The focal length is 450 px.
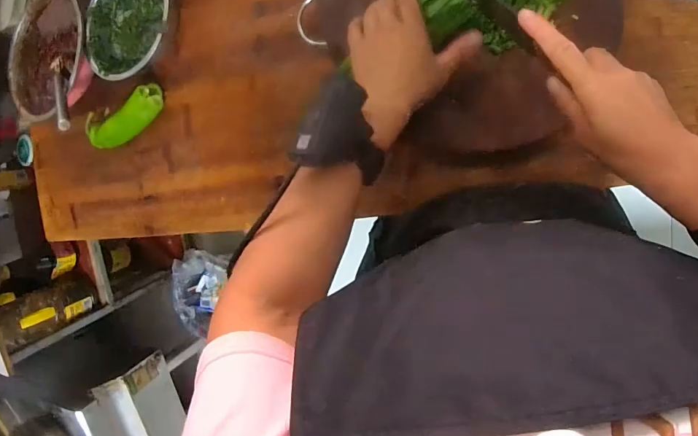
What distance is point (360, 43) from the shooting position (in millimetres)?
395

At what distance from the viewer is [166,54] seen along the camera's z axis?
569 millimetres

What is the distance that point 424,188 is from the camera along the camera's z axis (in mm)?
500

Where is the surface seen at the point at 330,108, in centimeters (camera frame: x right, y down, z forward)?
(-1.4, -7.8, 31.3)

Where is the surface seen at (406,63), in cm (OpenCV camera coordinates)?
(4.8, -13.2, 36.8)

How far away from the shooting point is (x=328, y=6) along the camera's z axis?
0.452 metres

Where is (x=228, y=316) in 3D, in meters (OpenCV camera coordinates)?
(-0.079, 0.065, 0.282)

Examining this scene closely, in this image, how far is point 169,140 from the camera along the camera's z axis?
589 mm

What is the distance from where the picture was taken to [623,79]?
0.774 feet

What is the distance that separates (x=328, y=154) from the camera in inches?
12.60

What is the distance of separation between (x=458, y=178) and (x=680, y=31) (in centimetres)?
31.8

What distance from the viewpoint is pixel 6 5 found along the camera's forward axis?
0.677 meters

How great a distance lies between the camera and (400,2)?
37.9cm
